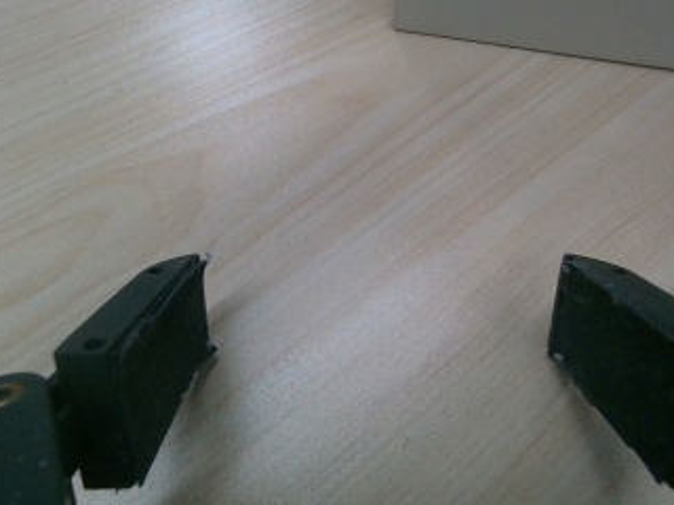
Question: I'd like to know how much farther pixel <639, 236> is than pixel <186, 457> from where the camera is.
[A] 2.7 cm [B] 3.7 cm
Answer: A

Question: Find the depth of pixel <268, 91>.
[A] 7.8 cm [B] 4.3 cm [C] 14.3 cm [D] 26.3 cm
Answer: C

Question: Please tell me the depth of pixel <194, 400> as seen from the camera.
[A] 9.8 cm [B] 13.8 cm [C] 6.9 cm [D] 4.9 cm
Answer: A

Question: Camera distance of pixel <243, 407>?
[A] 9.8 cm [B] 17.1 cm
Answer: A

Question: How far away does pixel <78, 196> sit from the point where this was shot?
[A] 4.4 cm [B] 12.3 cm [C] 20.6 cm [D] 7.4 cm
Answer: B

Question: how far between pixel <243, 407> and pixel <186, 457>
Answer: 1.5 cm.

Question: What depth does the camera see pixel <367, 306> at?
[A] 10.9 cm [B] 15.6 cm [C] 7.6 cm
Answer: A

